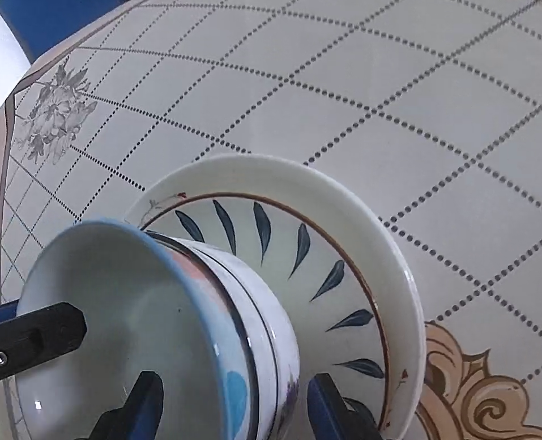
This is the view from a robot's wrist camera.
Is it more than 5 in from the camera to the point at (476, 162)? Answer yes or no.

Yes.

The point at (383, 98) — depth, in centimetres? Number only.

19.0

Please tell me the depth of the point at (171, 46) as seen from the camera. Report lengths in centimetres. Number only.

27.2

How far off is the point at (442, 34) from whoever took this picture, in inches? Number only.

7.1

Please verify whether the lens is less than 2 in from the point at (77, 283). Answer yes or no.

No.

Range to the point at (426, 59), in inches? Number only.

7.2

